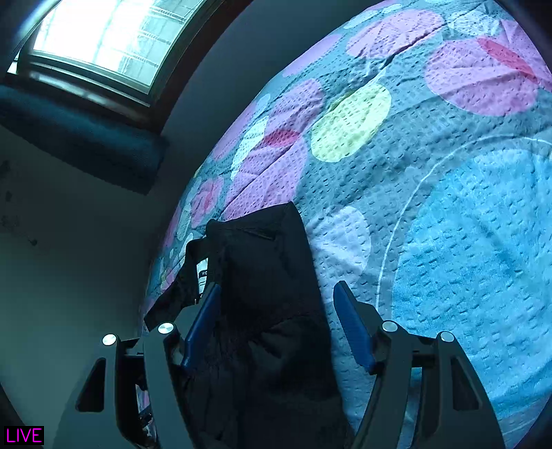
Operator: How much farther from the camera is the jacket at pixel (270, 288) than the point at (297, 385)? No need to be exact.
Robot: 6 cm
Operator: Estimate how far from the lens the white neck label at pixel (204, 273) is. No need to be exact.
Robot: 32 cm
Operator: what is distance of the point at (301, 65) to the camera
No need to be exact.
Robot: 30 cm
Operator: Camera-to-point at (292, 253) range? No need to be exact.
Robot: 17 cm
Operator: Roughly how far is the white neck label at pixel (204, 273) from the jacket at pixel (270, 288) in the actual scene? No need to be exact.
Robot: 19 cm
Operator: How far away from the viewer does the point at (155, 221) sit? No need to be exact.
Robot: 109 cm
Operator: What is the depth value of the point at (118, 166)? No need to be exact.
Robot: 60 cm
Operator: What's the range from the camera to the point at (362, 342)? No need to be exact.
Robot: 7 cm
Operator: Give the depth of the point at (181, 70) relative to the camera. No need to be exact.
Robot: 48 cm
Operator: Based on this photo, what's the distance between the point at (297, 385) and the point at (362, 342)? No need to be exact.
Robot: 7 cm
